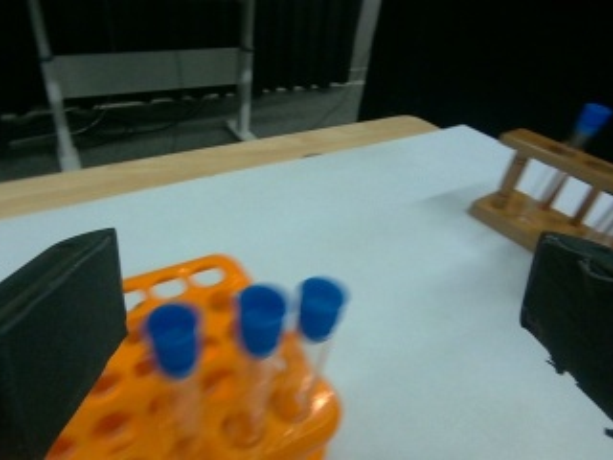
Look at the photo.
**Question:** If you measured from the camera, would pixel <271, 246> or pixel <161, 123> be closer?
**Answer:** pixel <271, 246>

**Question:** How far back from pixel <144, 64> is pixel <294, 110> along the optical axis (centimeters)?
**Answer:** 66.8

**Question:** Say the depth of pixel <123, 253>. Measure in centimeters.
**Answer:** 30.6

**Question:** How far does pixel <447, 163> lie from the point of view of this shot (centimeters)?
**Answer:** 50.8

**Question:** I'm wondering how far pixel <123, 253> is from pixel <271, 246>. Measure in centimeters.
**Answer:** 11.4

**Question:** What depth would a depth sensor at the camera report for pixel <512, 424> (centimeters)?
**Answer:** 24.1

